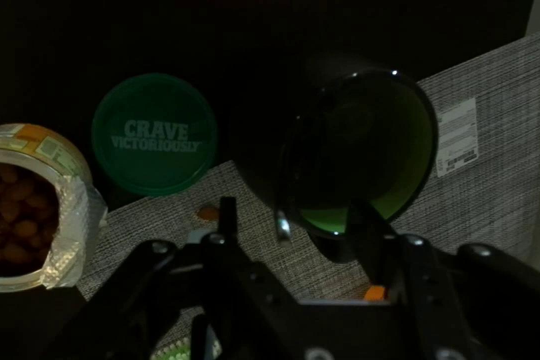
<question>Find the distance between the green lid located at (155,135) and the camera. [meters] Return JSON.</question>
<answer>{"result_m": 0.254}</answer>
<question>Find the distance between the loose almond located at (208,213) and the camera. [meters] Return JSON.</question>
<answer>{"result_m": 0.286}</answer>
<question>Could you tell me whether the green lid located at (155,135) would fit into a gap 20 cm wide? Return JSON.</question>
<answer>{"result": true}</answer>
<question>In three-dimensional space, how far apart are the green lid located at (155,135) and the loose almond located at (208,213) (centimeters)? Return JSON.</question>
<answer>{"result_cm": 7.4}</answer>
